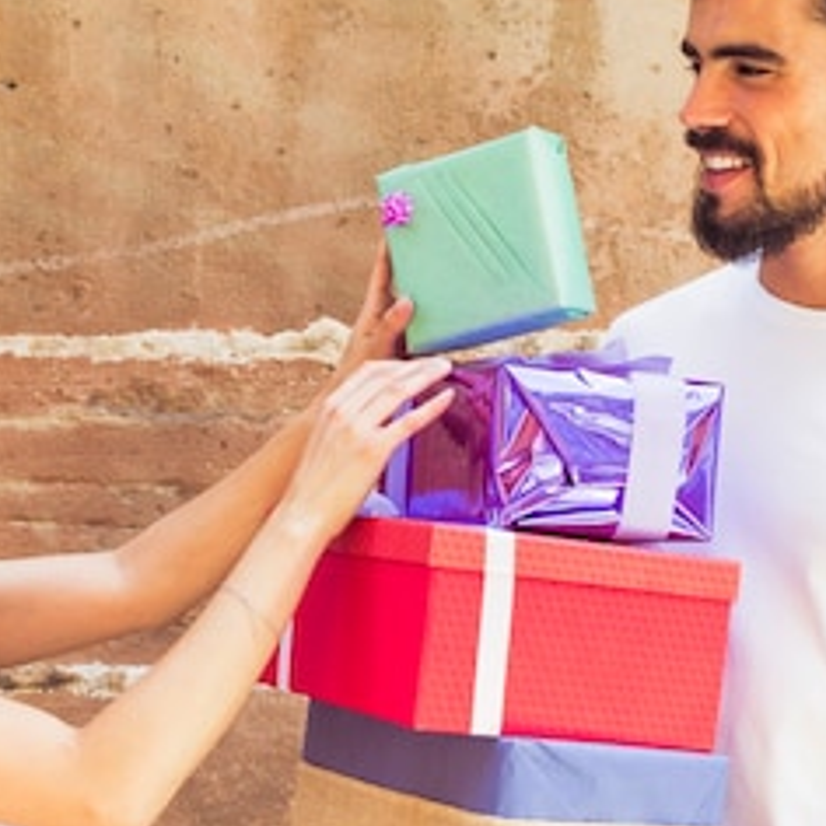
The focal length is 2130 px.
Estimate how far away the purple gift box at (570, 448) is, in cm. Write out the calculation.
Edges: (386, 467), (716, 494)
Actual size ≈ 27.2 cm
Size in the image = √((716 - 386)² + (494 - 467)²) = 331 px
Distance from the camera = focal length × actual size / size in the image = 2130 × 27.2 / 331 = 175.0 cm
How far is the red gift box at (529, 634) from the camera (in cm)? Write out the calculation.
Edges: (295, 613), (726, 658)
Actual size ≈ 35.5 cm
Size in the image = √((726 - 295)² + (658 - 613)²) = 433 px
Distance from the camera = focal length × actual size / size in the image = 2130 × 35.5 / 433 = 174.6 cm
